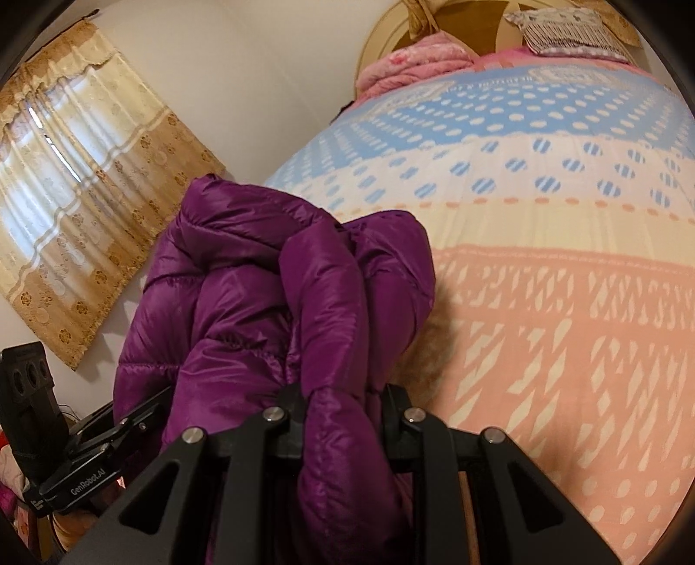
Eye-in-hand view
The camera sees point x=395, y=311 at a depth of 11.9 cm.
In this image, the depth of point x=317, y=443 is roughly 7.0 cm.
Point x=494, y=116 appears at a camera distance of 27.9 cm.
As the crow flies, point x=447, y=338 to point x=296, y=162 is 69.3 cm.
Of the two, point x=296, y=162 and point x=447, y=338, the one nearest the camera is point x=447, y=338.
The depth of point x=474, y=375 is 11.9 cm.
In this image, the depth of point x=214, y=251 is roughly 15.7 cm.
